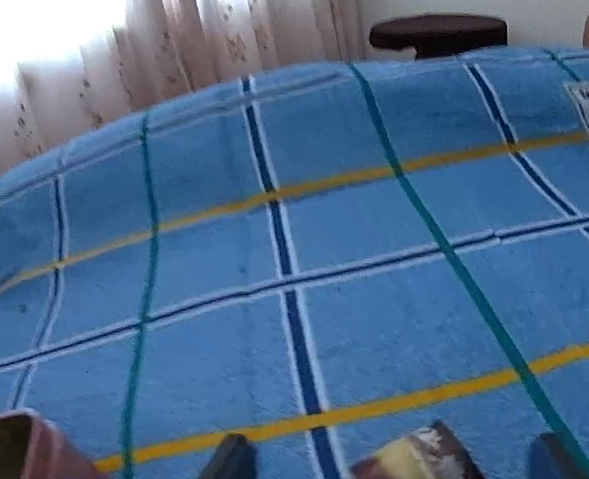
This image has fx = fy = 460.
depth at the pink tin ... 116mm
